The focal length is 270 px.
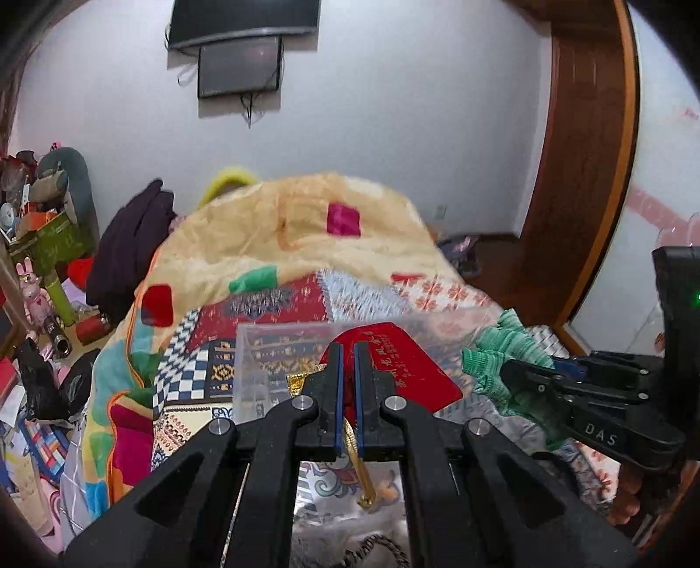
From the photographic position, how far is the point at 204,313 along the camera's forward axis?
379 millimetres

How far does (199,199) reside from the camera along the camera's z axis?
1226 mm

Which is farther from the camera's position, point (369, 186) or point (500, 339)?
point (369, 186)

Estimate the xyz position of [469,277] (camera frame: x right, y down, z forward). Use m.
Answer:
(0.704, -0.028, 1.479)

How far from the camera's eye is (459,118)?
1334 mm

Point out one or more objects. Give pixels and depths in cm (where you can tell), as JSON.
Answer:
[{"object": "yellow blanket", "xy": [280, 227], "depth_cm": 58.1}, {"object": "gold drawstring", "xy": [361, 463]}, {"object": "red pouch", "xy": [403, 363], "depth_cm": 13.6}]

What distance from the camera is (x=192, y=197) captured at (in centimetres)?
120.6

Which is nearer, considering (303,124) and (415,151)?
(303,124)

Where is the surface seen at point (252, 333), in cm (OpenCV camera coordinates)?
(-7.8, 4.1, 20.3)

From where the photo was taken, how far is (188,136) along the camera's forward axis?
3.326ft

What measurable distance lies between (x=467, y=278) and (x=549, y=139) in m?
1.369

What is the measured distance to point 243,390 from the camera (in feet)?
0.529

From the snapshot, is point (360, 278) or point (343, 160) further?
point (343, 160)

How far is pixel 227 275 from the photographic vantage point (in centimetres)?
49.5

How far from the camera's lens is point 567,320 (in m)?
1.034

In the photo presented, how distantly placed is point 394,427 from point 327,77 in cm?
144.9

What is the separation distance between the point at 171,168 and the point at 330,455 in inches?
59.14

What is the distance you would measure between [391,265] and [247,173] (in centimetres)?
104.3
